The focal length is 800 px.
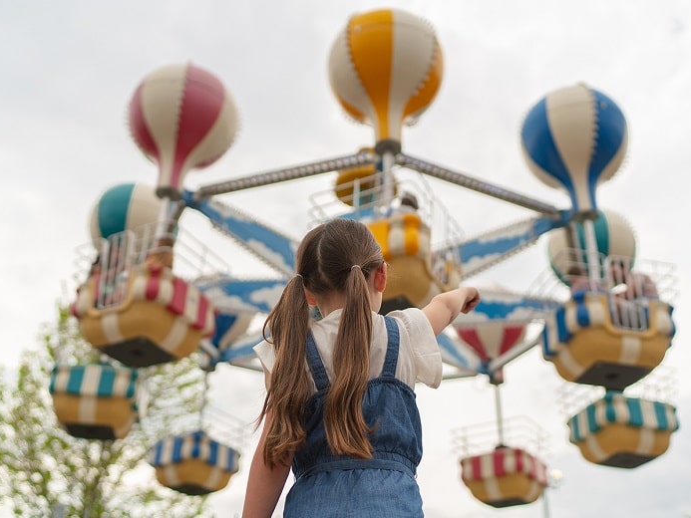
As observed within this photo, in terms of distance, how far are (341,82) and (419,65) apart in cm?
82

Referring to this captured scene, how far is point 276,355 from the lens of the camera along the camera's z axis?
1.89 meters

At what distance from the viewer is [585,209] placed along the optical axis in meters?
8.92

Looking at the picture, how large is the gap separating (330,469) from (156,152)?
738 cm

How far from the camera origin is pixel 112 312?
7.13m

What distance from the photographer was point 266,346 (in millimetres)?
2014

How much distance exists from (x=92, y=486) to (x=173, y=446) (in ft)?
15.1

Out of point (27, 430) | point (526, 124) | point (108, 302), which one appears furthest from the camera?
point (27, 430)

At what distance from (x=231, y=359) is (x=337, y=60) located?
449cm

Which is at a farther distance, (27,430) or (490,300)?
(27,430)

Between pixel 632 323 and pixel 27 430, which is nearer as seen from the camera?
pixel 632 323

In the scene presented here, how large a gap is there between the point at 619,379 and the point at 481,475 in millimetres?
3139

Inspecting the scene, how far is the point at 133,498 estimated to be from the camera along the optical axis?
45.3 ft

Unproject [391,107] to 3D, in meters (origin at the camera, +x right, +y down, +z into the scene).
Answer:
(0.47, -1.55, 8.11)

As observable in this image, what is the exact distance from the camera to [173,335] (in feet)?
23.9

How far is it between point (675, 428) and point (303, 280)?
7866mm

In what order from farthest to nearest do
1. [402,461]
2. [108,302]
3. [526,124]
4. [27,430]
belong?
[27,430]
[526,124]
[108,302]
[402,461]

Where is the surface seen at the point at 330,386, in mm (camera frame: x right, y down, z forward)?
(-35, 296, 1854)

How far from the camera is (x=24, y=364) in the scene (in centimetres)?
1437

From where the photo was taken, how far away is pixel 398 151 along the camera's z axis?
312 inches

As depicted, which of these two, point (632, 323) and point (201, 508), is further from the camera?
point (201, 508)

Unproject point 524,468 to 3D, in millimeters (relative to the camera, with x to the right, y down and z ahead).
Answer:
(2320, 2713, 10276)

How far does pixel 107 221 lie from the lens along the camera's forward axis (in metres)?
10.0
